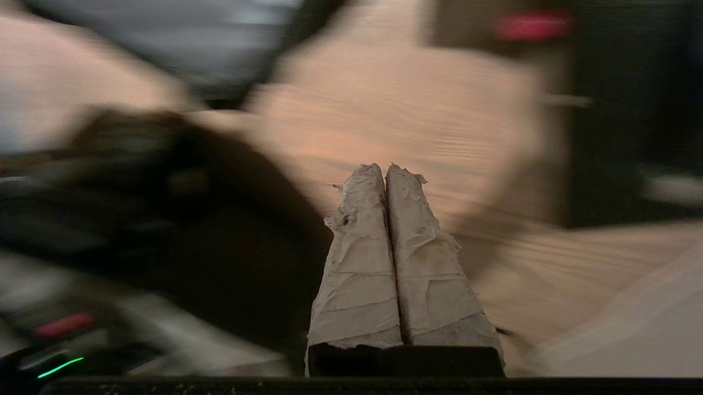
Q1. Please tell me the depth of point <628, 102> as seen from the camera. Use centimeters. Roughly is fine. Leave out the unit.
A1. 23

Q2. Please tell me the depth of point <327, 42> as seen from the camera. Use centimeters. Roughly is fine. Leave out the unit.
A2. 38

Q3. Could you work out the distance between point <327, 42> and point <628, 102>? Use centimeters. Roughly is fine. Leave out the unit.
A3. 28

